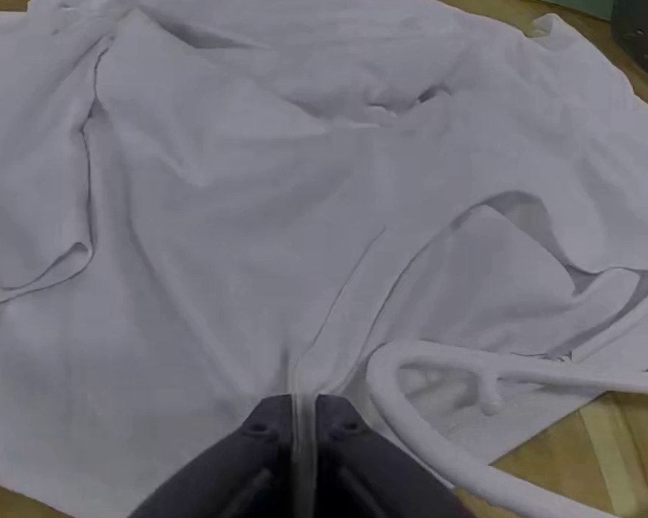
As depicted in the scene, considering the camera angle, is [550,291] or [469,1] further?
[469,1]

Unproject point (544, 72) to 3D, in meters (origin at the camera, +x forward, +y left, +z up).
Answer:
(0.272, -0.169, 0.138)

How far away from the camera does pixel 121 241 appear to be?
165 mm

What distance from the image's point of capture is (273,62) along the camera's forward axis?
21.7 centimetres

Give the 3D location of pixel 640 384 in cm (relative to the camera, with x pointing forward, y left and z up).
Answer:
(16.0, -15.0, -6.2)

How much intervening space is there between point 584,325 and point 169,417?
17.8 centimetres

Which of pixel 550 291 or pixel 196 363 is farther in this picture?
pixel 550 291

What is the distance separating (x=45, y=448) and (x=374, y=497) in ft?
0.413

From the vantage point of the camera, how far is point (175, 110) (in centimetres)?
18.3

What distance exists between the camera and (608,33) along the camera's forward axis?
482 millimetres

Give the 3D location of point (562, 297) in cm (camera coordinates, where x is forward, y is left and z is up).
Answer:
(17.2, -10.7, -1.9)

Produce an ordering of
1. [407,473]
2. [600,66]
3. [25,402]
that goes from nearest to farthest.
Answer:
[407,473], [25,402], [600,66]

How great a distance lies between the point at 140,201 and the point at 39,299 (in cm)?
6.2

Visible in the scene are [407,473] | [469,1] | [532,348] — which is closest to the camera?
[407,473]

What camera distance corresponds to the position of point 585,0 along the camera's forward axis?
0.509 m

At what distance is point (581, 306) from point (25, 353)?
0.239m

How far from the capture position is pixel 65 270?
0.507 ft

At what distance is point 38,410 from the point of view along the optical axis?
0.424ft

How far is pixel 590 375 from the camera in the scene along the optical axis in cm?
16.0

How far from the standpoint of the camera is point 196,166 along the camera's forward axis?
0.589 ft

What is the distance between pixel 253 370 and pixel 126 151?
118 mm
